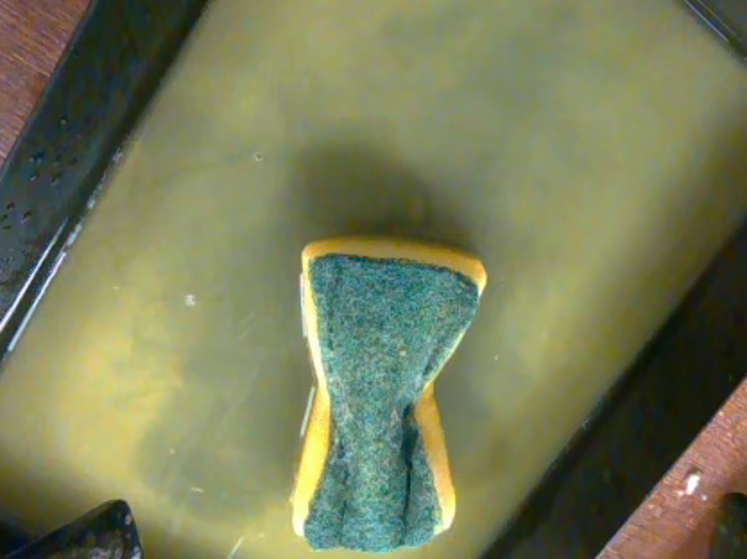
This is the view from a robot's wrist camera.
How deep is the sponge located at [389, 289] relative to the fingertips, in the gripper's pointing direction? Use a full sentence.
The forward offset of the sponge located at [389, 289] from the gripper's fingertips along the tool axis is 0.08 m.

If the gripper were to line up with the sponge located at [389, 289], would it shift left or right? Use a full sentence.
From the hand's current position, the sponge located at [389, 289] is to the left.

